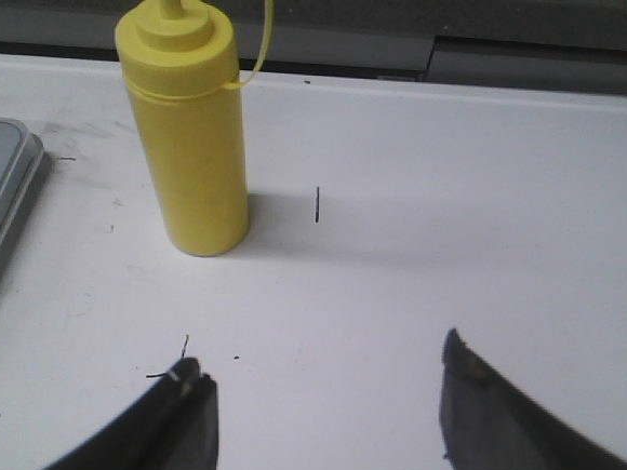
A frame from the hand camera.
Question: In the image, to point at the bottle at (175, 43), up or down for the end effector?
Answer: up

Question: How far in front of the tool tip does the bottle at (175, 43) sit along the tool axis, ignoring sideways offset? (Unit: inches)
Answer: 7.1

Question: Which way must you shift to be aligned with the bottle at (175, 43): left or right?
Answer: left

